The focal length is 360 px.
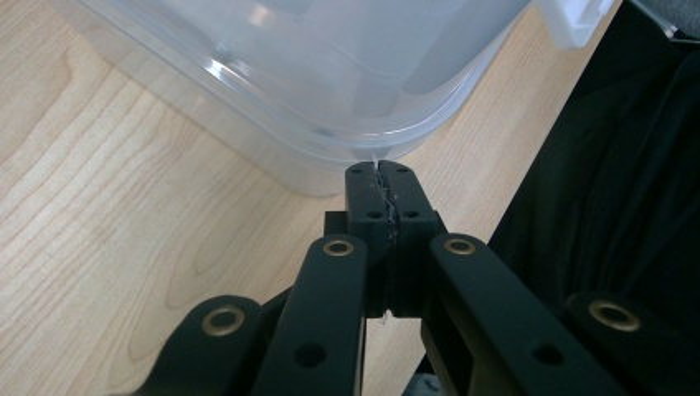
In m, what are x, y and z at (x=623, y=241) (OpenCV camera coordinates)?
(0.190, 0.030, 0.248)

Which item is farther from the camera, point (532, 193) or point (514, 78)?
point (532, 193)

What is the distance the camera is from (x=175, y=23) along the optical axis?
205 millimetres

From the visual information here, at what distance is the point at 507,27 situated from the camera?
0.237 m

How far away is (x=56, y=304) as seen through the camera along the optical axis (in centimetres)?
17.5

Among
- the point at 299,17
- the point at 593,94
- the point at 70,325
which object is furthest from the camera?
the point at 593,94

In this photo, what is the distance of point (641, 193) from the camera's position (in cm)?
25.2

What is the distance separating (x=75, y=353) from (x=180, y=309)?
0.052 metres

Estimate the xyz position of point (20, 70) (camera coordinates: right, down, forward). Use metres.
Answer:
(-0.174, -0.068, 0.188)

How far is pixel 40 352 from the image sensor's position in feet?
0.562

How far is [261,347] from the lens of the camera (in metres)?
0.060

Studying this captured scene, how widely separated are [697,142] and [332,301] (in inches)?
12.69

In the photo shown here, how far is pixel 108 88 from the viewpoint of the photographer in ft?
0.636

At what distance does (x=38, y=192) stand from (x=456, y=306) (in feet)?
0.700

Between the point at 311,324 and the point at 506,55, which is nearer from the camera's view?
the point at 311,324

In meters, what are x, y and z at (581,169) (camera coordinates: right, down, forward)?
(0.184, -0.023, 0.283)

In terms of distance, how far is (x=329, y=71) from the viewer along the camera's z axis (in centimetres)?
21.3

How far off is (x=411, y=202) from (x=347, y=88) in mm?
138

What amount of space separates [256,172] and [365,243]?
129mm

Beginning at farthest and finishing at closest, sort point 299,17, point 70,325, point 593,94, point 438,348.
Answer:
1. point 593,94
2. point 299,17
3. point 70,325
4. point 438,348

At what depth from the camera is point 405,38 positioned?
0.738 feet

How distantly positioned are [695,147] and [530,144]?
131mm

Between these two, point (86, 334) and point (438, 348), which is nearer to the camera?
point (438, 348)
